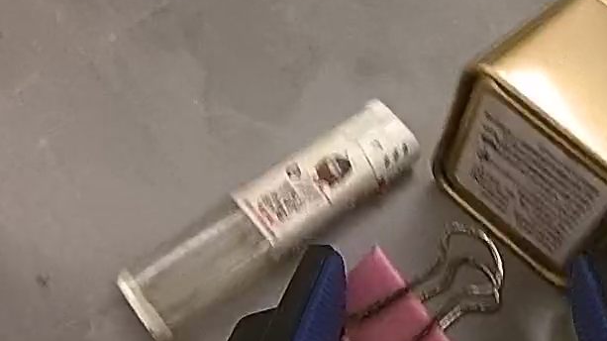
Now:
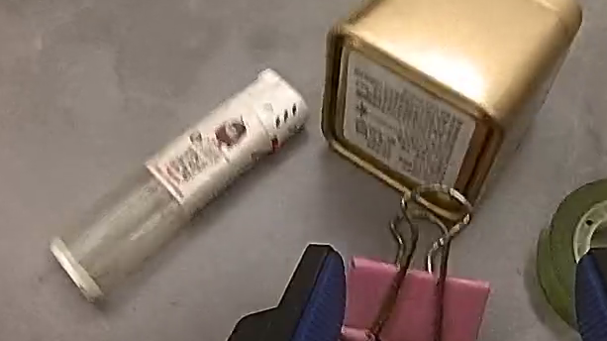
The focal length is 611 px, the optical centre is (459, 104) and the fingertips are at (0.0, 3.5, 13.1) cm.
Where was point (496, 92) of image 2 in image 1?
out of view
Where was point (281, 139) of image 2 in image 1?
[388, 180]
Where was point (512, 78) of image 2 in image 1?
out of view
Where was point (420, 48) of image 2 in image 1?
[561, 99]
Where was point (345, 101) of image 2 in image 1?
[465, 144]
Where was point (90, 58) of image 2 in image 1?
[171, 62]
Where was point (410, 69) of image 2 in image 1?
[550, 123]
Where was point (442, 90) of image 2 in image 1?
[582, 151]
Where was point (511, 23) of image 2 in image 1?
out of view
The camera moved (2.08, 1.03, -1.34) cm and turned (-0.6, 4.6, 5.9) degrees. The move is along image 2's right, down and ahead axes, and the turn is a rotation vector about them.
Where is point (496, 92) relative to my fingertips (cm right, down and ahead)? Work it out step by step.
Match in image 1: out of view, so can't triangulate
Depth: about 13.3 cm
Right of the camera = (x - centre x) * depth / focal length = (496 - 459) * 13.3 / 611 = 0.8 cm
Down from the camera = (y - centre y) * depth / focal length = (92 - 104) * 13.3 / 611 = -0.3 cm
Offset = (right, down, depth) - fingertips = (0.8, -0.3, 13.3) - (0.0, 3.5, 13.1) = (0.8, -3.8, 0.2) cm
Would the fingertips close on that exact spot? no
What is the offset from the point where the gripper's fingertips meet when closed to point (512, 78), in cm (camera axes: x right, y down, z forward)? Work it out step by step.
Match in image 1: out of view, so can't triangulate
Depth: about 13.7 cm
Right of the camera = (x - centre x) * depth / focal length = (512 - 459) * 13.7 / 611 = 1.2 cm
Down from the camera = (y - centre y) * depth / focal length = (78 - 104) * 13.7 / 611 = -0.6 cm
Offset = (right, down, depth) - fingertips = (1.2, -0.6, 13.7) - (0.0, 3.5, 13.1) = (1.2, -4.1, 0.6) cm
Would the fingertips close on that exact spot? no
